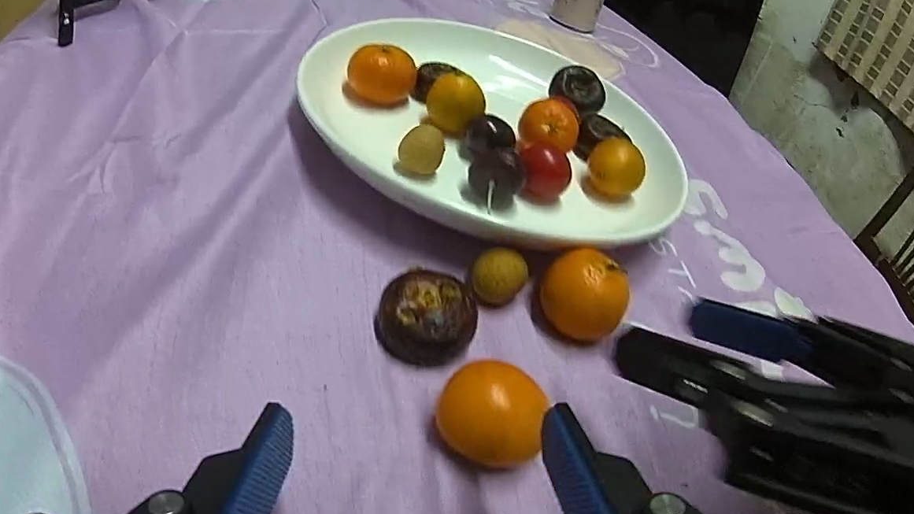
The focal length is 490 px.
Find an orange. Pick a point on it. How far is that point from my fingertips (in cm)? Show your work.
Where the fingertips would meet: pixel (413, 412), depth ~ 13.1 cm
Orange: pixel (492, 424), depth ~ 14.8 cm
Ahead = object depth - fingertip depth = 14.8 - 13.1 = 1.7 cm
Right of the fingertips ~ 2.5 cm
Down from the fingertips ~ 0.9 cm
Total distance = sqrt(ahead**2 + right**2 + down**2) = sqrt(1.7**2 + 2.5**2 + 0.9**2) = 3.2 cm
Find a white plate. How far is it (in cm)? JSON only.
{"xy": [652, 227], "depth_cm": 22.3}
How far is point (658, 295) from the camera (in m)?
0.243
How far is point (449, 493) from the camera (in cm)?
15.3
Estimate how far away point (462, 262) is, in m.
0.229
